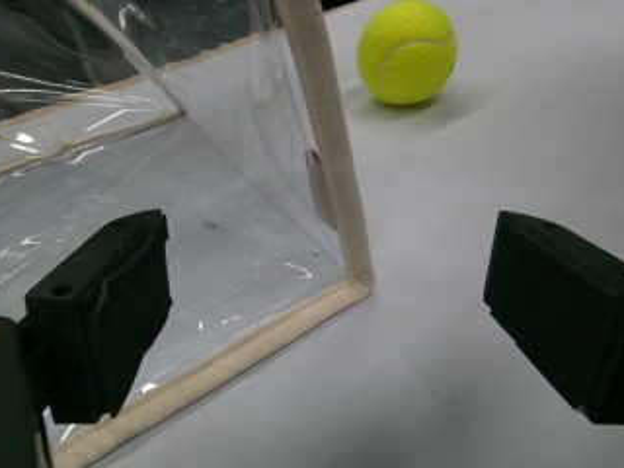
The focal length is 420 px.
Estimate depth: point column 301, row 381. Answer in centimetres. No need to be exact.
15 centimetres.
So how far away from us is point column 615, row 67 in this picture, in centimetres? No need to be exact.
32 centimetres.
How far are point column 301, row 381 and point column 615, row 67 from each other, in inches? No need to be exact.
13 inches.
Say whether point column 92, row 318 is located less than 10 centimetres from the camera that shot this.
Yes.
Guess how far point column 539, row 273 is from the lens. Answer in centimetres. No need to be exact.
9 centimetres.
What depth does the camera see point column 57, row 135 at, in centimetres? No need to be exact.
34 centimetres.
